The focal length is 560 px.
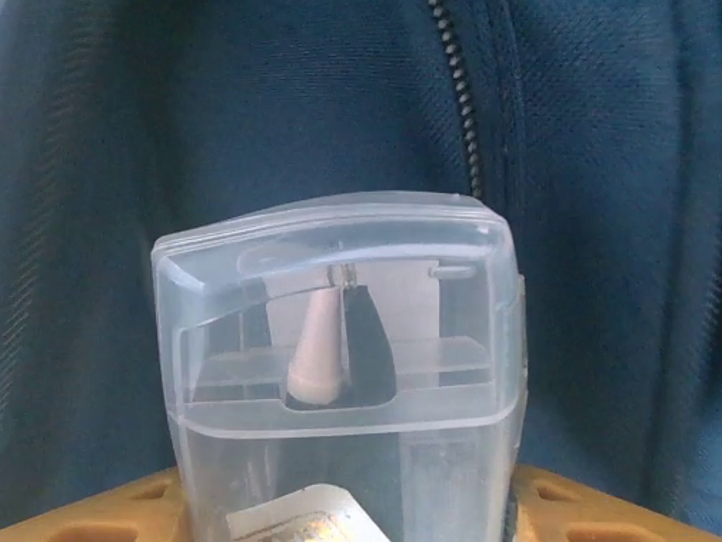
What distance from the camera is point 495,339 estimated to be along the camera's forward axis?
0.08 meters

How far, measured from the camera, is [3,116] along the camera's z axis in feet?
0.26

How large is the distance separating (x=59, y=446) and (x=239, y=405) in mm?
45

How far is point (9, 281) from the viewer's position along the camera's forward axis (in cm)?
8.2

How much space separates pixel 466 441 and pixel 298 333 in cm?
2.7

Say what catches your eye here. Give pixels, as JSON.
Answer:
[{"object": "clear plastic case", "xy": [342, 421]}]

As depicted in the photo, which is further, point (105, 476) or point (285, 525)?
point (105, 476)

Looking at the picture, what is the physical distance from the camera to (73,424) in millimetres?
98

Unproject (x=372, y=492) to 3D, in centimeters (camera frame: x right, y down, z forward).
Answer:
(0.2, 3.0, 7.4)

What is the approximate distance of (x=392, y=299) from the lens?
0.07 metres

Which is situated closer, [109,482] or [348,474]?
[348,474]

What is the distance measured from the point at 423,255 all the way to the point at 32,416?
69mm

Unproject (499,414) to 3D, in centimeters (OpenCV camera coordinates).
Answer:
(1.9, 1.9, 7.5)

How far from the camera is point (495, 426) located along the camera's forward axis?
0.245ft

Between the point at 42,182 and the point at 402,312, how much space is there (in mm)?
57

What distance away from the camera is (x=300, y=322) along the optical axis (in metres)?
0.07

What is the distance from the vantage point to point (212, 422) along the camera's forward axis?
2.90 inches
